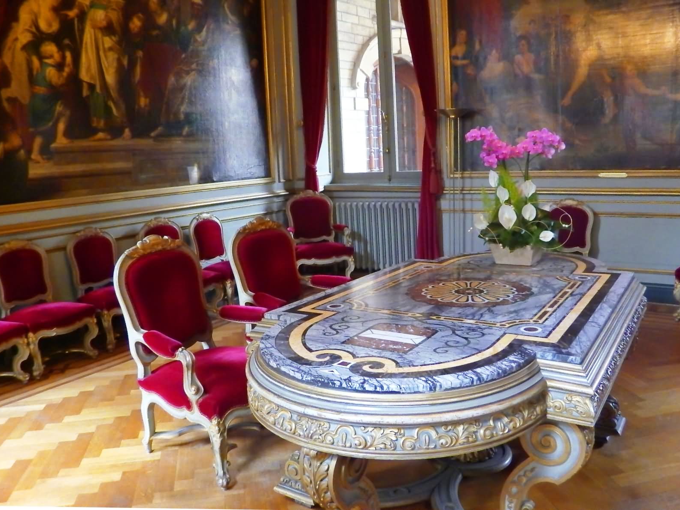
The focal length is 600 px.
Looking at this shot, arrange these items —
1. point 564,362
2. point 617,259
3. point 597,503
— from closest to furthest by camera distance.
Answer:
point 564,362 < point 597,503 < point 617,259

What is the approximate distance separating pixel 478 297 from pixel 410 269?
70 cm

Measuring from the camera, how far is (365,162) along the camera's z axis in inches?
279

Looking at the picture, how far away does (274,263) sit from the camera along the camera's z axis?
11.3ft

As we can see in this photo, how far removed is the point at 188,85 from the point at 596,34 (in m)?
3.67

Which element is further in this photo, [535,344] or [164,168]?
[164,168]

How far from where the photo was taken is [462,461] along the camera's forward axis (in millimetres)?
2618

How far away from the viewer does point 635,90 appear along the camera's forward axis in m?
5.01

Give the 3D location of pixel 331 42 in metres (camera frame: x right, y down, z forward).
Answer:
(-0.09, -2.40, 6.83)

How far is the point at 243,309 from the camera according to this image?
9.48 feet

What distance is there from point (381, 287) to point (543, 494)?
3.56ft

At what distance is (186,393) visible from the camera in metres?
2.55

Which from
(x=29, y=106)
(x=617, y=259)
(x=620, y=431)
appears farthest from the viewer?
(x=617, y=259)

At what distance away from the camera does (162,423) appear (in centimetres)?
328

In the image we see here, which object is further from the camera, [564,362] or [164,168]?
[164,168]

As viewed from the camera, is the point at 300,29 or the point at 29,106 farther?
the point at 300,29

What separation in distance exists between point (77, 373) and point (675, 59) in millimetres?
5122

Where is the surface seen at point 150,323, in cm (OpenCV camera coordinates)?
(-85, 31, 270)

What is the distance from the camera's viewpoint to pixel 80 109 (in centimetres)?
480

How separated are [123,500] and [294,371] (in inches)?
51.1

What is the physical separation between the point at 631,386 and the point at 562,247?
6.82 feet

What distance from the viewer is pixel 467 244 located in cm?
617

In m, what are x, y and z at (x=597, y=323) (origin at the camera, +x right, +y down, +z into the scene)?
(0.89, 0.24, 2.08)
